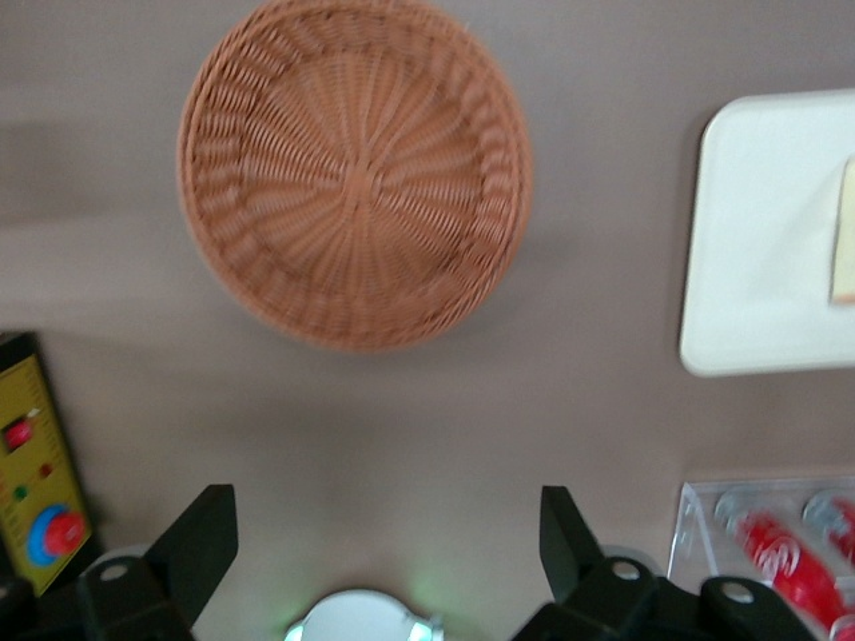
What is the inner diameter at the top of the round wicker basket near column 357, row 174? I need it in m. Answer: 0.28 meters
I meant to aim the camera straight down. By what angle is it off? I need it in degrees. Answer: 20°
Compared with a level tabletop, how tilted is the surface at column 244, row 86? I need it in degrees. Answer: 57°
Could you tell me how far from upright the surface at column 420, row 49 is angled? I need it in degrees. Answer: 29°
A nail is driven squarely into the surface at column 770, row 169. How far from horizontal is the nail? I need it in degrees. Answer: 90°
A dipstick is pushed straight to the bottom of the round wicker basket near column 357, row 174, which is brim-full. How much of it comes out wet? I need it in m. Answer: 0.05 meters
